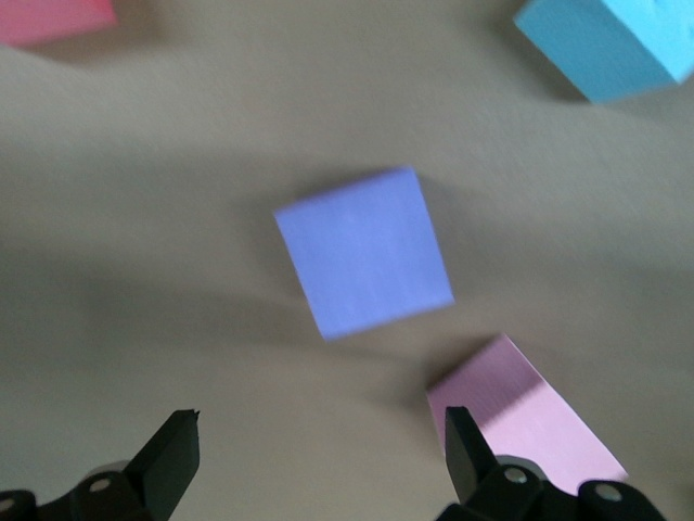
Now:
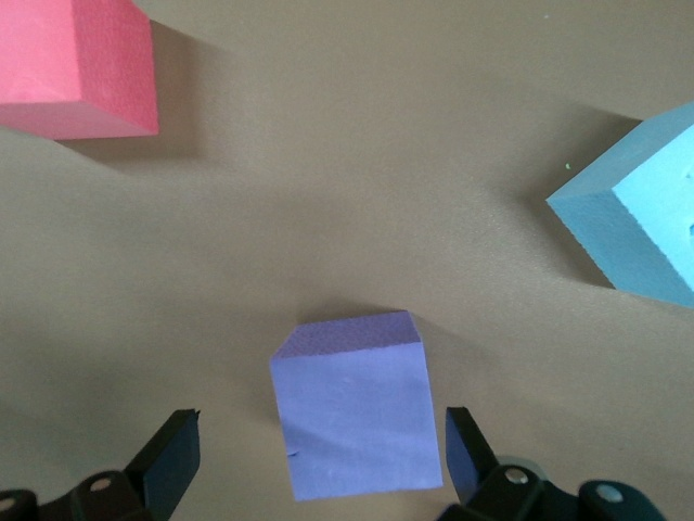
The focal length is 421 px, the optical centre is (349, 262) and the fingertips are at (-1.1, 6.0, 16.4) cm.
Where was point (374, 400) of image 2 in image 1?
[378, 231]
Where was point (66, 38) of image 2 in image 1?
out of view
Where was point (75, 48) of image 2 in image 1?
out of view
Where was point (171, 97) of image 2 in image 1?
out of view
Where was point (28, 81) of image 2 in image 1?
out of view
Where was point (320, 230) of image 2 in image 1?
[298, 95]
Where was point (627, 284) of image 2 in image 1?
[599, 88]
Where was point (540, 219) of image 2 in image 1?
[509, 43]
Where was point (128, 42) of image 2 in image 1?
out of view
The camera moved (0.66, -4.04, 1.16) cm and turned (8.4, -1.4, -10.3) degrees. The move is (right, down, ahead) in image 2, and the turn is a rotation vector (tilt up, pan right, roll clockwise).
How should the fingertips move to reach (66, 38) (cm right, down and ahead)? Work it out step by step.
In image 1: out of view, so can't triangulate
Estimated depth ≈ 15.6 cm
Right of the camera ≈ -10.6 cm
Down from the camera ≈ -8.4 cm
From the fingertips = (right, down, depth) − fingertips = (-10.6, -8.4, 15.6) − (-1.1, 6.0, 16.4) = (-9.5, -14.4, -0.8) cm
Would the fingertips close on that exact spot? no
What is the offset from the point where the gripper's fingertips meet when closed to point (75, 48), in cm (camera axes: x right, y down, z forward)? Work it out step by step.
In image 1: out of view, so can't triangulate
Estimated depth ≈ 15.8 cm
Right of the camera = (x − centre x) × depth / focal length = (75 − 349) × 15.8 / 421 = -10.3 cm
Down from the camera = (y − centre y) × depth / focal length = (48 − 262) × 15.8 / 421 = -8.0 cm
From the fingertips = (right, down, depth) − fingertips = (-10.3, -8.0, 15.8) − (-1.1, 6.0, 16.4) = (-9.2, -14.0, -0.6) cm
Would the fingertips close on that exact spot? no
